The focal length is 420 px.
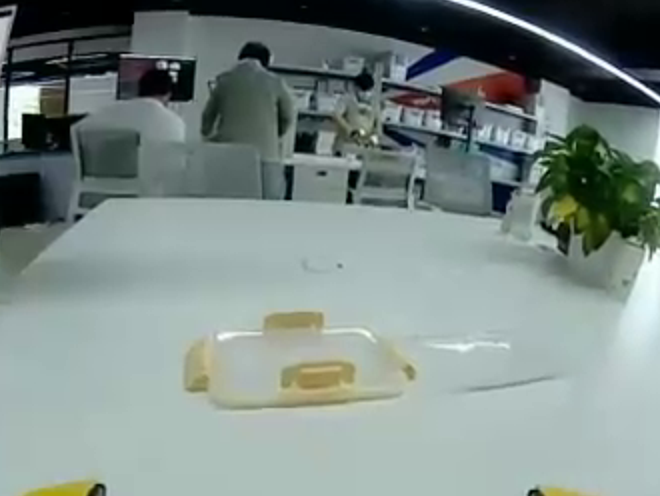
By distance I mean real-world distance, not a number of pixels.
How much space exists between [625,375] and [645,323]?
0.277 metres

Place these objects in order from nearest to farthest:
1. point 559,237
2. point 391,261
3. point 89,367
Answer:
point 89,367 → point 391,261 → point 559,237

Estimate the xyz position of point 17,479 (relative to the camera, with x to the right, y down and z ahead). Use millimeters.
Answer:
(-205, 143, 187)

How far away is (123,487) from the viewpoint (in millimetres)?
209

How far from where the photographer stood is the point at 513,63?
6.074m

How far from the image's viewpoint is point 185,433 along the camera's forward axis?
270 mm

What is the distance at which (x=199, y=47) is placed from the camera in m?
5.465

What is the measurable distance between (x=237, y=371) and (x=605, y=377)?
414mm

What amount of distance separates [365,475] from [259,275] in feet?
1.302

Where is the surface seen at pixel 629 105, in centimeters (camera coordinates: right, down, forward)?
(509.3, -261.3, 563.1)

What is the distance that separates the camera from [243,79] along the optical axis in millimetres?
2560

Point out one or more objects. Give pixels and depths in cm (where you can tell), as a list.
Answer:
- potted plant (607, 211): 73.2 cm
- clear plastic food container (295, 369)
- clear lid (477, 361)

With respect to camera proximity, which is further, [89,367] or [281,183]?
[281,183]

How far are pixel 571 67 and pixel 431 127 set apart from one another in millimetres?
2668

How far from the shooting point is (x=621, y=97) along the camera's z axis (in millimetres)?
5653

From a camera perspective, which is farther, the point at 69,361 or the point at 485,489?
the point at 69,361

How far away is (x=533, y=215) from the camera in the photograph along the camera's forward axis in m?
1.102

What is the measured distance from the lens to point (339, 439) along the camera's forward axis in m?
0.288
